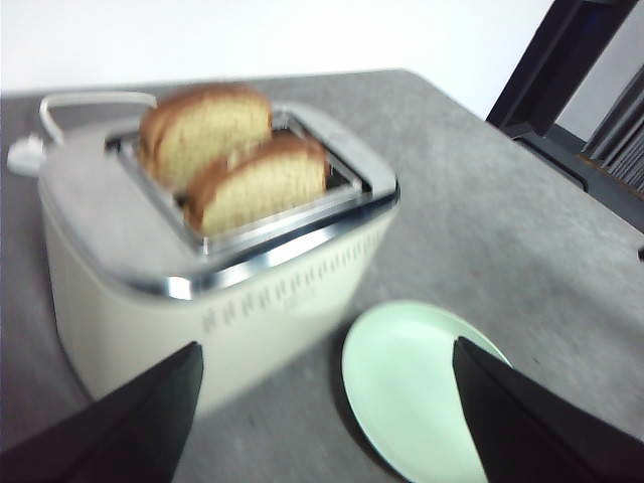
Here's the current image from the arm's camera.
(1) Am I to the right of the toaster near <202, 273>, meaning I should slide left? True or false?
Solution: True.
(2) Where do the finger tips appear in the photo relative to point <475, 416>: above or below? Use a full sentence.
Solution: The finger tips appear above point <475, 416> in the photo.
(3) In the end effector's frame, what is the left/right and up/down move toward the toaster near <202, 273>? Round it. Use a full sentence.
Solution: To center the toaster near <202, 273> on the tool axis, the gripper moves 7 centimetres to the left and 3 centimetres down.
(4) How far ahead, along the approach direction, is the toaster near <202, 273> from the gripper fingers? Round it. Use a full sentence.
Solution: Ignoring sideways offset, the toaster near <202, 273> is ahead of the fingertips along the gripper's pointing direction by 13 centimetres.
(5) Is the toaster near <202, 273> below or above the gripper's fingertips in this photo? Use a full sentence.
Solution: The toaster near <202, 273> appears above the gripper's fingertips in the photo.
